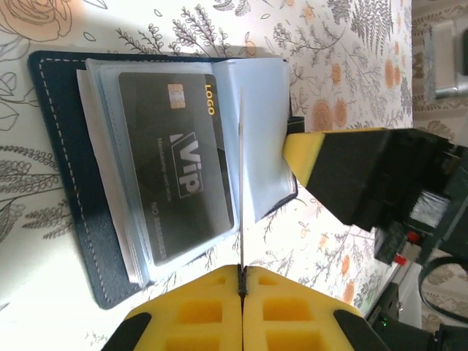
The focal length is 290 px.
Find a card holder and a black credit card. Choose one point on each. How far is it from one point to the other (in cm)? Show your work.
Card holder: pixel (53, 69), depth ~ 10.2 cm
Black credit card: pixel (171, 109), depth ~ 13.1 cm
Gap across the image ~ 3.7 cm
Depth gap = 13.1 - 10.2 = 2.9 cm
Total distance = sqrt(gap across the image**2 + depth gap**2) = sqrt(3.7**2 + 2.9**2) = 4.7 cm
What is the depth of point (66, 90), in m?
0.10
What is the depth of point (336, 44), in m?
0.28
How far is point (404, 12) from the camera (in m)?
0.44
